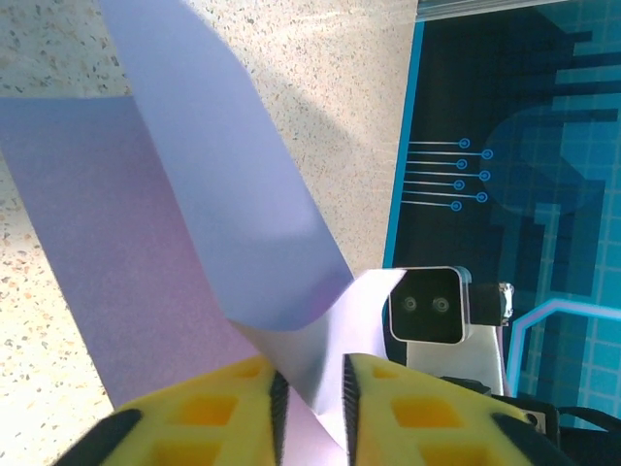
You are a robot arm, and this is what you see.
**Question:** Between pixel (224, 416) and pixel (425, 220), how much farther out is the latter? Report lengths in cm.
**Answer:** approx. 60 cm

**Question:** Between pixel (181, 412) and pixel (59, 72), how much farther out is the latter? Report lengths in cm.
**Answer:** approx. 10 cm

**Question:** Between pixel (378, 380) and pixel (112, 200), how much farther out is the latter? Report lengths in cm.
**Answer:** approx. 11 cm

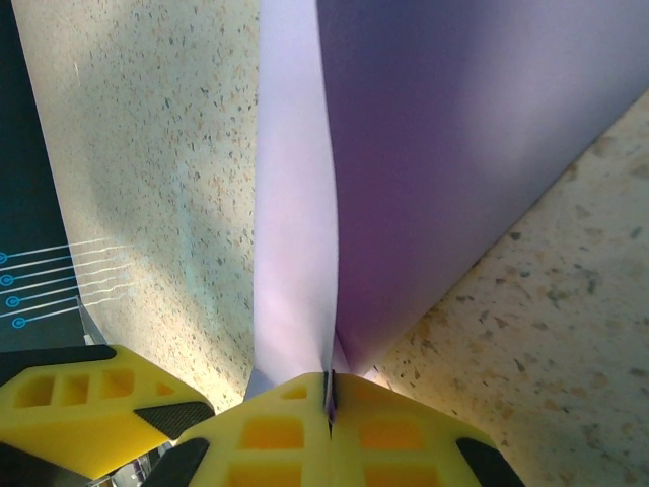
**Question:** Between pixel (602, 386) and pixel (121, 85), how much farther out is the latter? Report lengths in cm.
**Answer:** approx. 16 cm

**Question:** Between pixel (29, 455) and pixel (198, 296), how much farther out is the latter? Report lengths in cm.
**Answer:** approx. 7 cm

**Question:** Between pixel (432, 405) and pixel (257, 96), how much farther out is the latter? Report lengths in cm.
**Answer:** approx. 3 cm

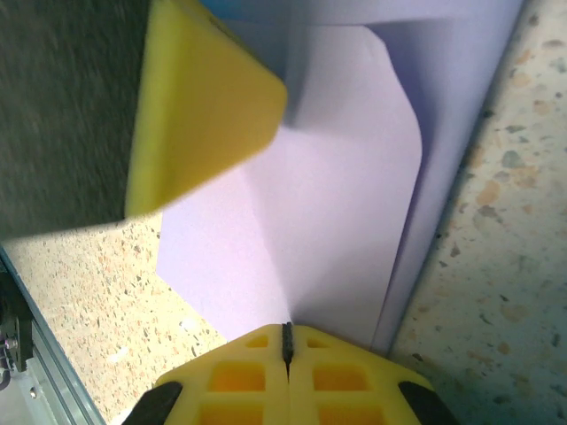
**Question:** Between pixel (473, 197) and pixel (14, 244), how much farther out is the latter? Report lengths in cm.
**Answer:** approx. 26 cm

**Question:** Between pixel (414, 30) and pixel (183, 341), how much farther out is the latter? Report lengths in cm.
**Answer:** approx. 7 cm

